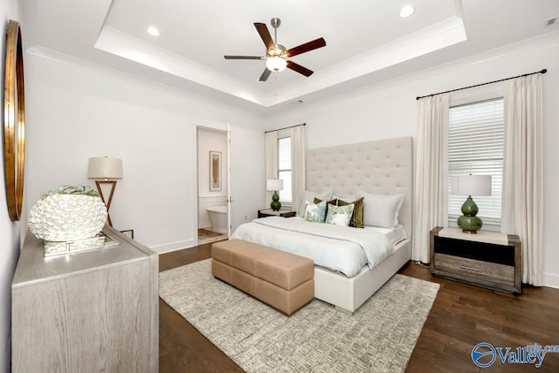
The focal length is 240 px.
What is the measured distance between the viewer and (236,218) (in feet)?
17.2

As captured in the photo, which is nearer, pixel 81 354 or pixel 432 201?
pixel 81 354

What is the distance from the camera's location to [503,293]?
2.58 metres

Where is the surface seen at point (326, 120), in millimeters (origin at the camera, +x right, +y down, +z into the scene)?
(931, -1292, 4699)

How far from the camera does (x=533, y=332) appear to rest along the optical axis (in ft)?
6.38

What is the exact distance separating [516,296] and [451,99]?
8.25 ft

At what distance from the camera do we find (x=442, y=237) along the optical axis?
2.99 meters

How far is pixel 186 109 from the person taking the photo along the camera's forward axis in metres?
4.35

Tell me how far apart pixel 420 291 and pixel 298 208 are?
2.78 metres

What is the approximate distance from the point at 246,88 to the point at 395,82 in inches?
104

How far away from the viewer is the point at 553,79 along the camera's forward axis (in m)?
2.73

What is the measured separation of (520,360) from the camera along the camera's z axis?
167cm

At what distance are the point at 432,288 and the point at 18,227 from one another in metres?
3.69

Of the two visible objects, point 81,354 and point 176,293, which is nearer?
point 81,354

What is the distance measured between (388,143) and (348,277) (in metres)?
2.47

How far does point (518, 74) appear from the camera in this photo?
2914 millimetres

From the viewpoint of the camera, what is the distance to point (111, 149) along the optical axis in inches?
139

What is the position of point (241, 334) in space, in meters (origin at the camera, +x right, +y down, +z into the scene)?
(-0.31, 1.21, 1.95)

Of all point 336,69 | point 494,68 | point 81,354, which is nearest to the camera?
point 81,354

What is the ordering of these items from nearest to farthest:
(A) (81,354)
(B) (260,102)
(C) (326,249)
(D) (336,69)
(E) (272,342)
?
1. (A) (81,354)
2. (E) (272,342)
3. (C) (326,249)
4. (D) (336,69)
5. (B) (260,102)

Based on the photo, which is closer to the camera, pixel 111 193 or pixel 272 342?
pixel 272 342

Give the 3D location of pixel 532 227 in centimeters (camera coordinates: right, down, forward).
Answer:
(293, 48, 275)

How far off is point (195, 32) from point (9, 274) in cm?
306
